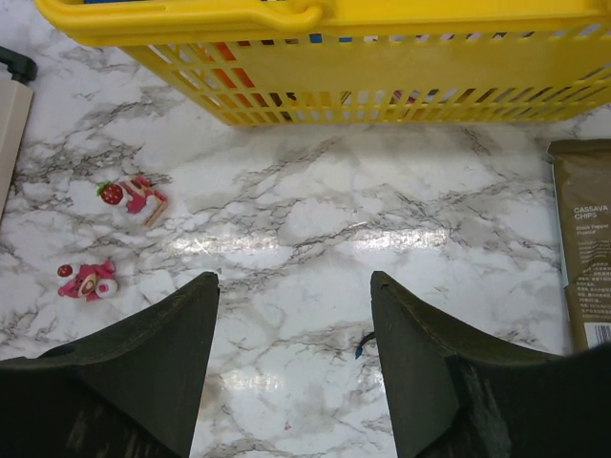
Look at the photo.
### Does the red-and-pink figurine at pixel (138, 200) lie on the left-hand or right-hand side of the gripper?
Left.

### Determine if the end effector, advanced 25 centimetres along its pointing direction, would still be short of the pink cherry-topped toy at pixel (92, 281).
No.

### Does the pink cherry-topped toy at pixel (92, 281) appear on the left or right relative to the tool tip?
Left.

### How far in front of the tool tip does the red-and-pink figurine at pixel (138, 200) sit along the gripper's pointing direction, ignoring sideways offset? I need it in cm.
About 19.6 centimetres.

